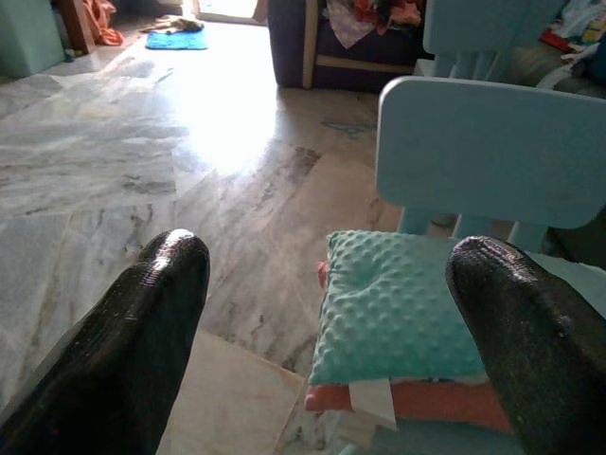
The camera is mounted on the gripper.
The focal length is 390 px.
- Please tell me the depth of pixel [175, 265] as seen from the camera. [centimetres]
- That's 8.3 cm.
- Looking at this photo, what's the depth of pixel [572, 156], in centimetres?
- The depth is 54.4 cm.
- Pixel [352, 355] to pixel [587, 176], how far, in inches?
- I'd say 16.9 in.
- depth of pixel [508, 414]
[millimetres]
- The camera is 79 mm from pixel [508, 414].
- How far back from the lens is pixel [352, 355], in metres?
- Depth: 0.453 m.
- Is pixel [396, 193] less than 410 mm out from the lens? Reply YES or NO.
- NO
